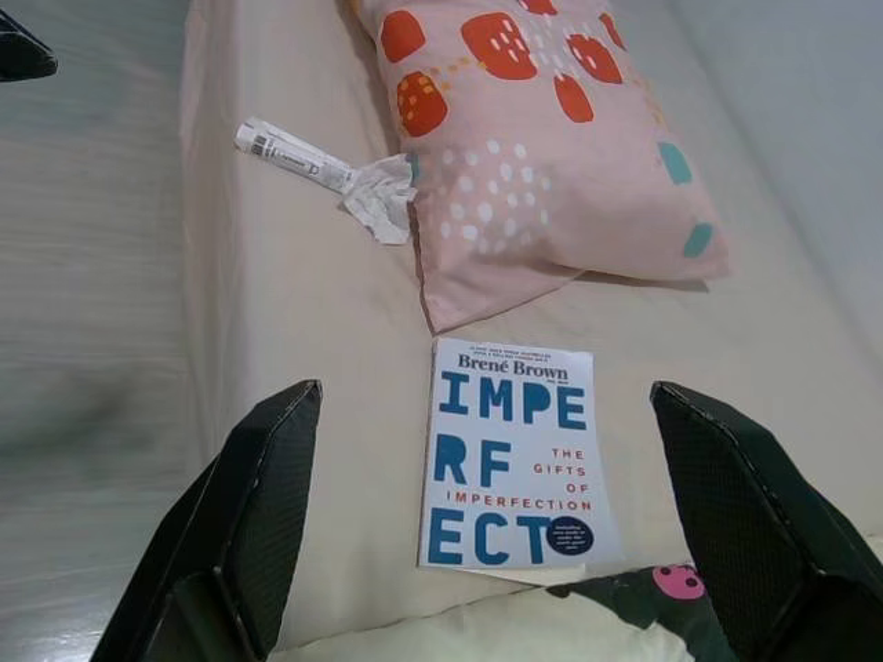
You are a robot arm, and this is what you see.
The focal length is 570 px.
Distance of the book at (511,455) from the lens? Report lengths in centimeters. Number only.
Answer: 48.1
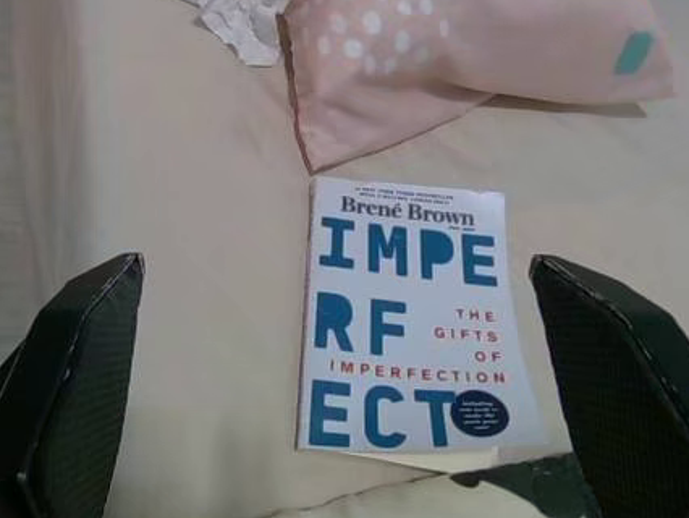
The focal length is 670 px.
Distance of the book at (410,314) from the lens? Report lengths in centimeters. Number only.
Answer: 47.0
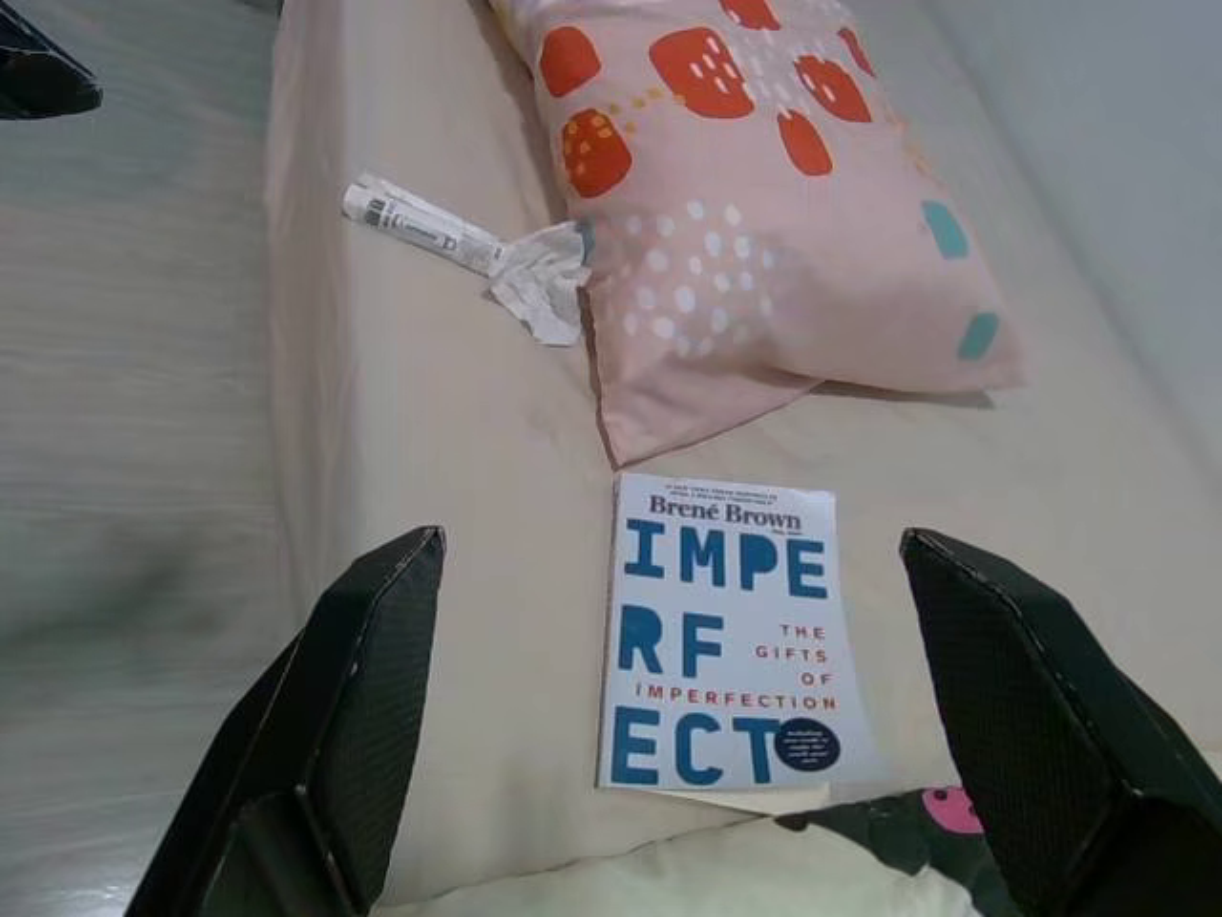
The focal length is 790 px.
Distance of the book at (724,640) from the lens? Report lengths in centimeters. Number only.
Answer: 48.0
